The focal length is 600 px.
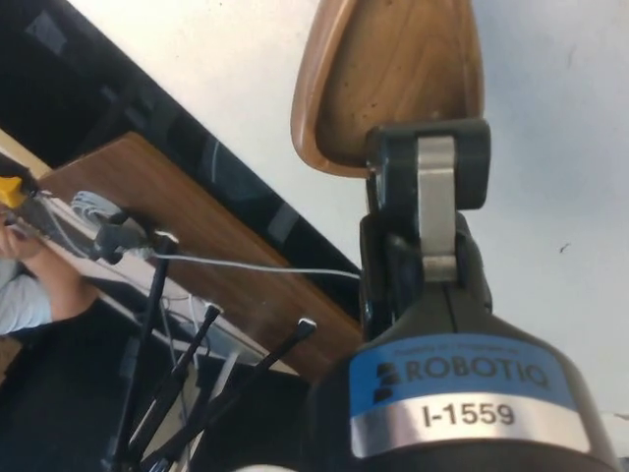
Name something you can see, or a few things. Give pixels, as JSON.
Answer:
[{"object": "cup", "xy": [393, 79]}]

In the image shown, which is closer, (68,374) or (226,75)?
(226,75)

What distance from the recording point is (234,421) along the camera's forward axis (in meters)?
1.40

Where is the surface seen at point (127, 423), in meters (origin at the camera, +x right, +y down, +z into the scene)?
(-0.276, 0.258, 0.879)

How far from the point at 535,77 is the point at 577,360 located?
35.4 cm

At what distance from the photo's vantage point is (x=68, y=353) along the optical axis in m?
2.64

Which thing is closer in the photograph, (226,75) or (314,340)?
(226,75)

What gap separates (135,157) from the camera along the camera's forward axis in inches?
28.56

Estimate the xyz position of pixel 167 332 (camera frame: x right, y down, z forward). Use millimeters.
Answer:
(-374, 217, 1503)

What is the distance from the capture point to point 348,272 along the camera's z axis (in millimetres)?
760

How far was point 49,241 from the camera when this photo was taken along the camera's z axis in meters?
1.36

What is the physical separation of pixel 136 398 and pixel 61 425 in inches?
73.73

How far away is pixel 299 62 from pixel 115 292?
124.8 centimetres

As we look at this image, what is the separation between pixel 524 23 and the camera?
29.6 cm

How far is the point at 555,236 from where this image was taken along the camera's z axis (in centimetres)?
43.0

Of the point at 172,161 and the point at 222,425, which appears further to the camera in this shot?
the point at 222,425

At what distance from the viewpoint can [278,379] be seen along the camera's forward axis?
1.40 m

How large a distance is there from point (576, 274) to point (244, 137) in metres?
0.29
